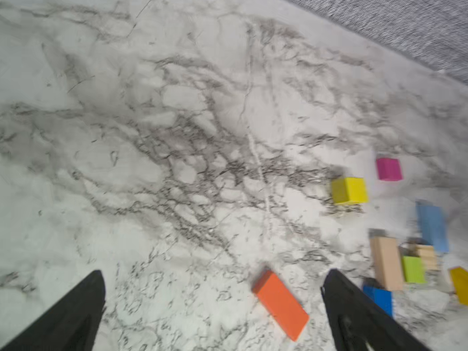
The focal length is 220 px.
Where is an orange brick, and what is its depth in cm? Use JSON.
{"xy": [281, 304], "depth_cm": 24.2}
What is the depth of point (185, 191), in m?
0.264
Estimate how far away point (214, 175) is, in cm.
27.9
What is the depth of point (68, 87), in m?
0.263
